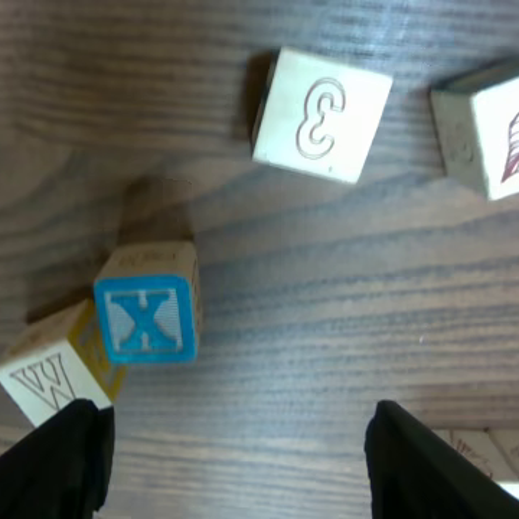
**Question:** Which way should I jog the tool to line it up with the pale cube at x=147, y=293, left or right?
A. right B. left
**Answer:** B

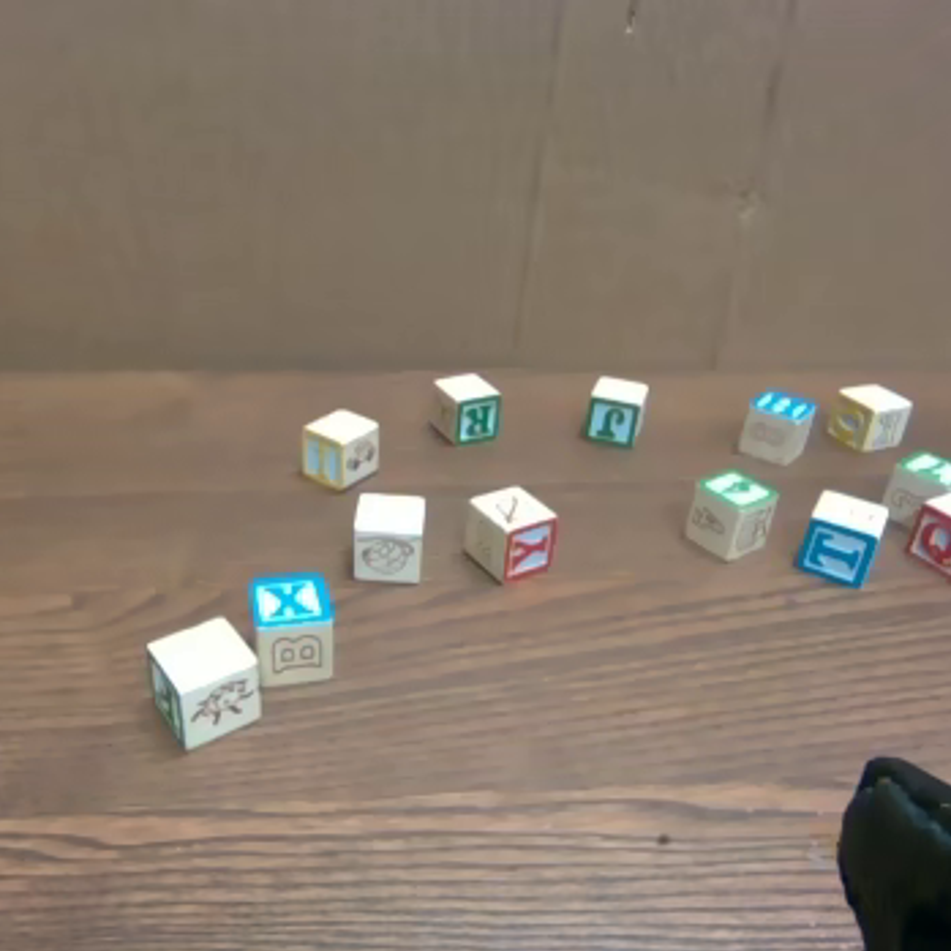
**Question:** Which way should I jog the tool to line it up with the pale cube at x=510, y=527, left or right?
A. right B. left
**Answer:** A

